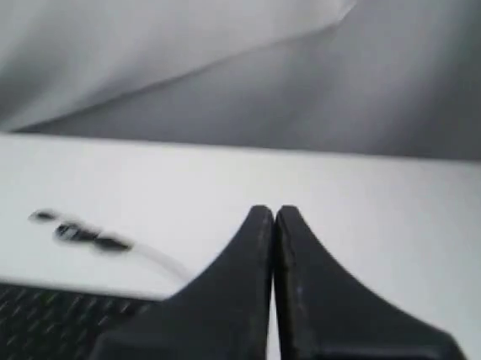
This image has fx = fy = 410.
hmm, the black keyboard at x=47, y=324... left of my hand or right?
Relative to the gripper, the black keyboard at x=47, y=324 is on the left.
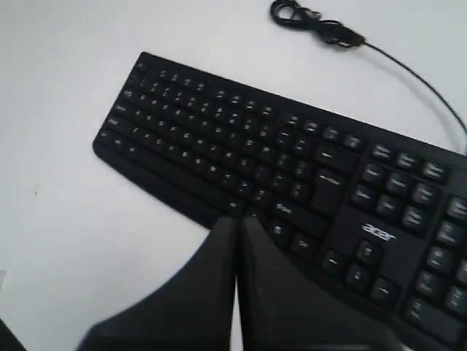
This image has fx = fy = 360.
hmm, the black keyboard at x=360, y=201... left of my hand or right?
Relative to the gripper, the black keyboard at x=360, y=201 is on the right.
